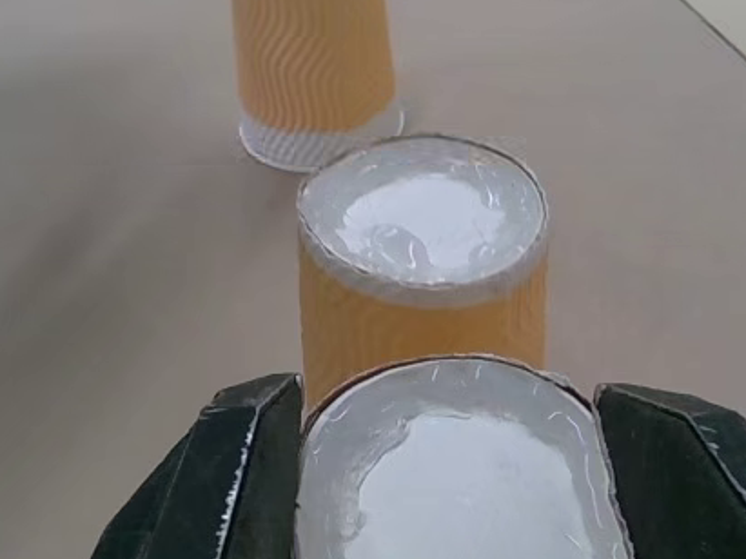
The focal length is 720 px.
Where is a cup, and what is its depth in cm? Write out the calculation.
Pixel: (311, 31)
Edge pixels: (236, 54), (389, 44)
Size in pixels = sqrt((389 - 236)^2 + (54 - 44)^2) = 153 px
Actual size: about 5.9 cm
Depth = focal length * actual size / size in pixels = 720 * 5.9 / 153 = 27.8 cm
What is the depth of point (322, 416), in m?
0.108
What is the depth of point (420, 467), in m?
0.102
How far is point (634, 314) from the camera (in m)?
0.259
